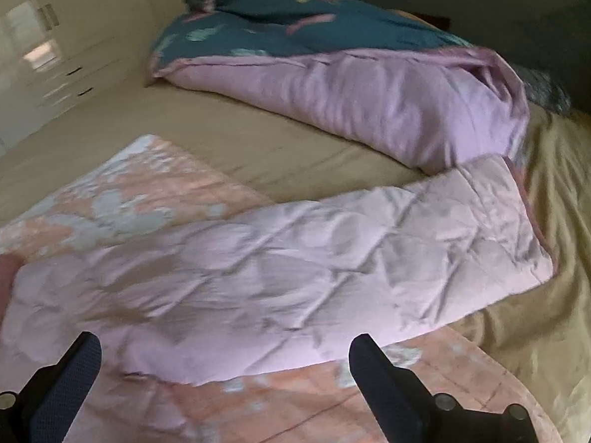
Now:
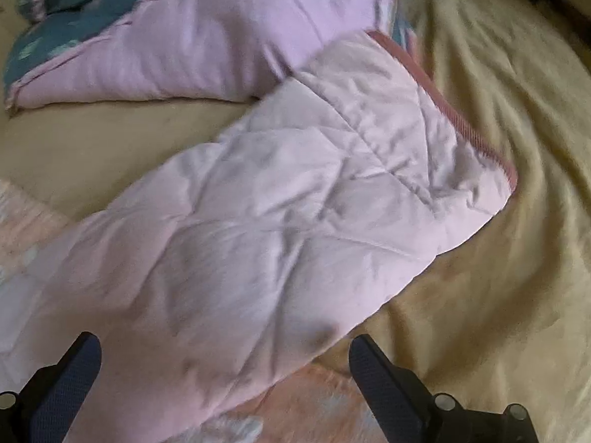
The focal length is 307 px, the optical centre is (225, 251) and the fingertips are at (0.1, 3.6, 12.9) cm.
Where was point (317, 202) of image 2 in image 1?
[466, 244]
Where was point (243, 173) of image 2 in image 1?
[430, 215]
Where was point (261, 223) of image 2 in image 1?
[439, 245]
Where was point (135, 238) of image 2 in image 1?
[358, 228]
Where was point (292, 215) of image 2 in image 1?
[454, 246]
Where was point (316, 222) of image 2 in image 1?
[465, 253]
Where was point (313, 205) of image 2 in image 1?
[464, 245]
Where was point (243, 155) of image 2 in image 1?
[429, 205]
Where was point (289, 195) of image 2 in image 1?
[453, 236]
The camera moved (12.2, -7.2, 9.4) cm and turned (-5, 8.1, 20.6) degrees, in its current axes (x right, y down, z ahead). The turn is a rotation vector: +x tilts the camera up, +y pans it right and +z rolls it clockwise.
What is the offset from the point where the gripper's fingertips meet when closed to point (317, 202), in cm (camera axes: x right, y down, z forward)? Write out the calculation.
Match in image 1: (466, 244)
Lens distortion: too large to triangulate
Depth by eye ≈ 14.2 cm
Right of the camera = (x - centre x) · depth / focal length = (317 - 225) · 14.2 / 307 = 4.3 cm
Down from the camera = (y - centre y) · depth / focal length = (202 - 251) · 14.2 / 307 = -2.3 cm
Offset = (right, down, depth) - fingertips = (4.3, -2.3, 14.2) - (0.1, 3.6, 12.9) = (4.2, -5.9, 1.3) cm
Between the fingers? no
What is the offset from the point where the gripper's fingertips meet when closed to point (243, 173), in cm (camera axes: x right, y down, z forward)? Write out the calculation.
Match in image 1: (430, 215)
Lens distortion: too large to triangulate
Depth by eye ≈ 16.7 cm
Right of the camera = (x - centre x) · depth / focal length = (243 - 225) · 16.7 / 307 = 1.0 cm
Down from the camera = (y - centre y) · depth / focal length = (173 - 251) · 16.7 / 307 = -4.2 cm
Offset = (right, down, depth) - fingertips = (1.0, -4.2, 16.7) - (0.1, 3.6, 12.9) = (0.9, -7.8, 3.8) cm
Between the fingers? no
